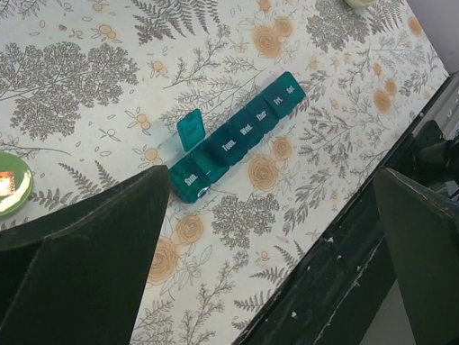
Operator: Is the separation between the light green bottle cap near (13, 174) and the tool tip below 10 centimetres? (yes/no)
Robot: No
